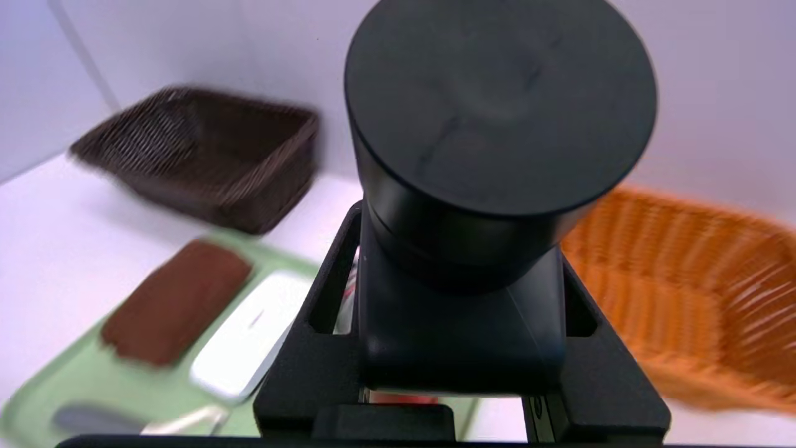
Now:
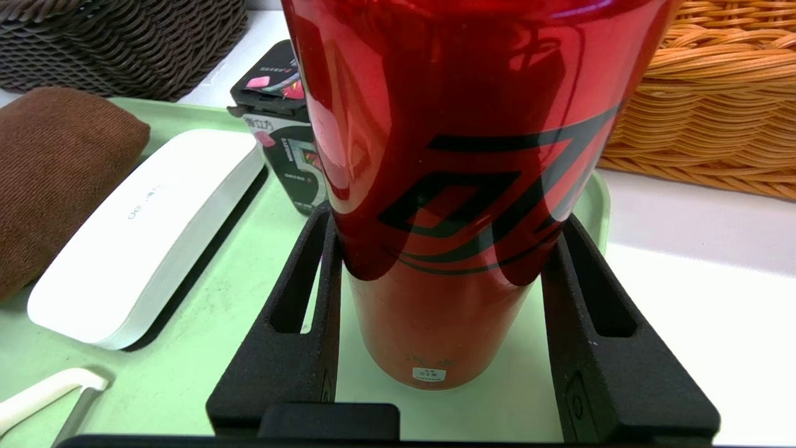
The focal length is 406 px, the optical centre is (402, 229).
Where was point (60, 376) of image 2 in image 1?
[202, 412]
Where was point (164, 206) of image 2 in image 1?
[266, 325]
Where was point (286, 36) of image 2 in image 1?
[335, 196]
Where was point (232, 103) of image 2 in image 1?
[297, 246]
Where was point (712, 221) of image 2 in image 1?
hidden
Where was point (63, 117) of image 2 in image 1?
[213, 261]
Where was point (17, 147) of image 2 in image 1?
[192, 279]
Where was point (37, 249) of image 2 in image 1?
[189, 336]
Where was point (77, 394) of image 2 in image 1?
[207, 424]
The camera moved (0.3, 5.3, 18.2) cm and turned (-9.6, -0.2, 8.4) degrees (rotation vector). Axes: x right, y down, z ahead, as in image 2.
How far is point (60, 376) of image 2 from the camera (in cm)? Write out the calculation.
Same point in image 1: (202, 412)
Lens distortion: small
Without the rotation = (202, 412) rotated by (9.6, 0.2, -8.4) degrees = (238, 360)
Shift in x = 238 - 60 = 178 px
Pixels from centre = 238 - 402 = -164 px
Depth = (focal length × move right - pixels from centre × move ahead) / shift = (406 × 0.3 - (-164) × 18.2) / 178 = (121.8 - (-2984.8)) / 178 = 3106.6 / 178 = 17.5 cm
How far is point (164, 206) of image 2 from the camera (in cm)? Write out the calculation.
Same point in image 1: (266, 325)
Lens distortion: small
Without the rotation = (266, 325) rotated by (9.6, 0.2, -8.4) degrees = (282, 273)
Shift in x = 282 - 164 = 118 px
Pixels from centre = 282 - 402 = -120 px
Depth = (focal length × move right - pixels from centre × move ahead) / shift = (406 × 0.3 - (-120) × 18.2) / 118 = (121.8 - (-2184)) / 118 = 2305.8 / 118 = 19.5 cm
